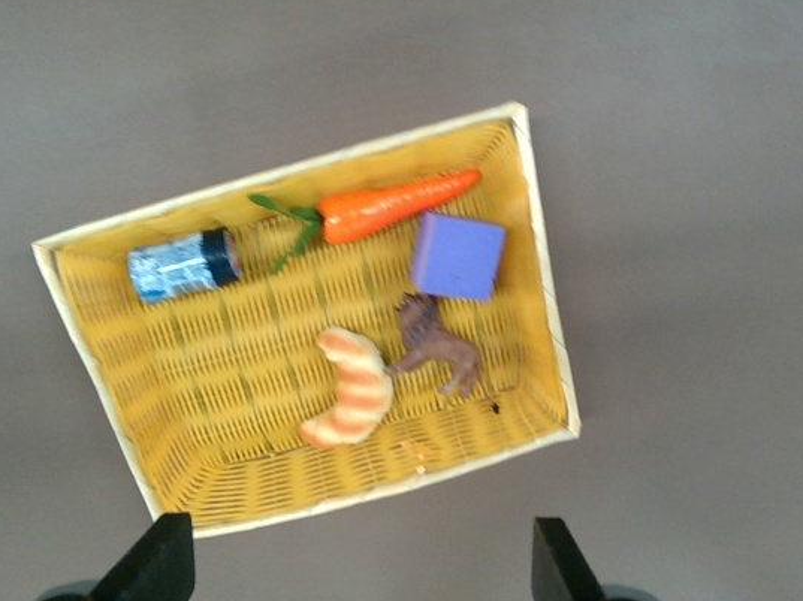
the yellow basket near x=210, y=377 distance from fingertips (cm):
40
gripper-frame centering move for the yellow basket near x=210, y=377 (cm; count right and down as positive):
[-16, 3]
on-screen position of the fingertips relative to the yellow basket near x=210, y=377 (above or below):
below
